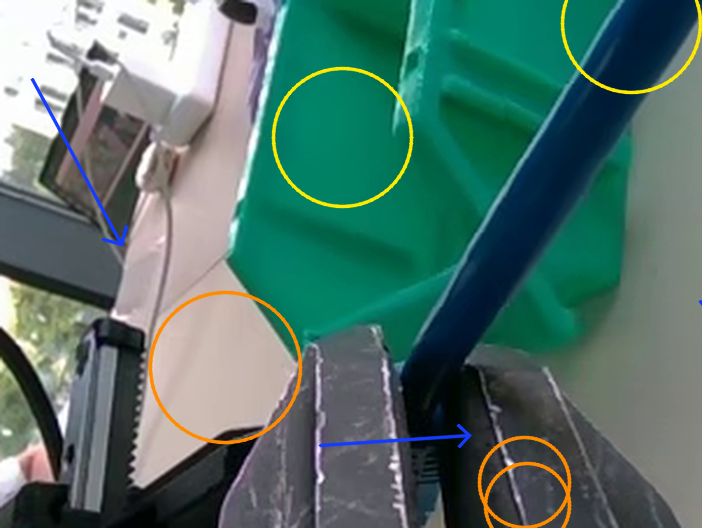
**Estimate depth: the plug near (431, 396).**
8.7 cm

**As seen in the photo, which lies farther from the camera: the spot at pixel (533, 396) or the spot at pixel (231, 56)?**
the spot at pixel (231, 56)

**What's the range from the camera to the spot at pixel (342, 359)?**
8.3 cm

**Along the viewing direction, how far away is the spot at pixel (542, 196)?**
7.5 cm

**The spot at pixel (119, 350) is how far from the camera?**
19.5 cm

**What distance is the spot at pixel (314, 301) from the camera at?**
30.8 cm

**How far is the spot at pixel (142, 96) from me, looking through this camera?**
73.2 cm

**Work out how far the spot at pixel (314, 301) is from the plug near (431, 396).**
22.2 cm

